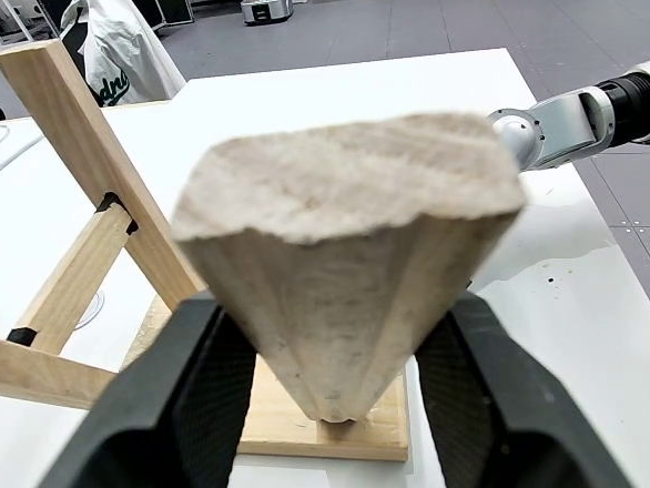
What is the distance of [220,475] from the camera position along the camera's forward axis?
0.07 metres

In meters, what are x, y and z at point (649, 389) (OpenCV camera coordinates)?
(0.242, 0.108, 0.238)

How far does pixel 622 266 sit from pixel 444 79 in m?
0.46

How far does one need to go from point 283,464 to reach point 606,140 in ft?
1.19

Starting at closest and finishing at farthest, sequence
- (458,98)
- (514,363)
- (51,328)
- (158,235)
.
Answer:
(514,363)
(51,328)
(158,235)
(458,98)

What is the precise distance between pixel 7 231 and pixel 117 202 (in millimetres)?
452

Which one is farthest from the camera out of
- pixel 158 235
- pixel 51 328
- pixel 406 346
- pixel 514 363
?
pixel 158 235

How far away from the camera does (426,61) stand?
2.302 ft

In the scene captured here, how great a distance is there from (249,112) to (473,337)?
67.4cm

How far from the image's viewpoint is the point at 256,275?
56 millimetres

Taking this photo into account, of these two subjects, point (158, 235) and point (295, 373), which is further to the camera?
point (158, 235)

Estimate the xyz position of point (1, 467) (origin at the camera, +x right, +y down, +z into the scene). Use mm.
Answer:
(-268, 185, 265)

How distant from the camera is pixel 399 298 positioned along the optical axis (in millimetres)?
60

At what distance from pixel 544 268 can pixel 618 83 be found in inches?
6.57

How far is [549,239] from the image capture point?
0.35 meters

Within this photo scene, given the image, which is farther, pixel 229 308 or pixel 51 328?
pixel 51 328

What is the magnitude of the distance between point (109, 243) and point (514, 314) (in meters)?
0.32

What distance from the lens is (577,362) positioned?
26.0 centimetres

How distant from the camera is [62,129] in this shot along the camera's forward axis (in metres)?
0.18

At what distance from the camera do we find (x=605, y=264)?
319 mm

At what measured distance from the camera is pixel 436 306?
2.47 inches

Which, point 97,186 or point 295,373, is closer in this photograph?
point 295,373

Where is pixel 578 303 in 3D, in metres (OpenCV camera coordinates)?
(0.226, 0.053, 0.295)
